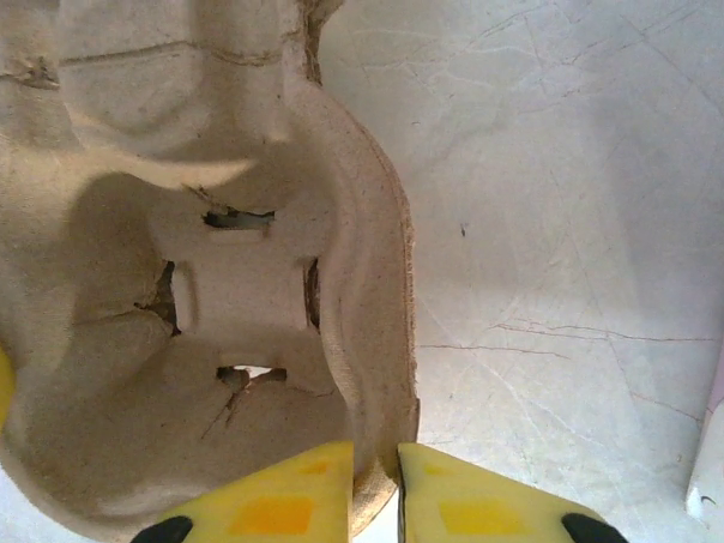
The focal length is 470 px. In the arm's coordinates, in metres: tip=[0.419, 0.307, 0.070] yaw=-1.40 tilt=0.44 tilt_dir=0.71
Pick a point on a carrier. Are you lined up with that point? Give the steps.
Carrier: pixel (230, 300)
Going straight down, the gripper lands at: (375, 466)
Gap right in the image: about -0.051 m
Gap up in the image: about 0.029 m
Image right, in the arm's axes = (cos(yaw), sin(yaw)) = (cos(-1.40), sin(-1.40)) = (0.170, -0.985)
Image up, in the arm's axes = (-sin(yaw), cos(yaw)) = (0.985, 0.170)
Move = gap right * image right + gap up * image up = -0.051 * (0.170, -0.985) + 0.029 * (0.985, 0.170) = (0.020, 0.055) m
New position = tip + move = (0.419, 0.307) + (0.020, 0.055) = (0.439, 0.362) m
Distance to move = sqrt(0.020^2 + 0.055^2) = 0.059 m
Lined up (within 0.02 m)? 0.059 >= 0.02, so no
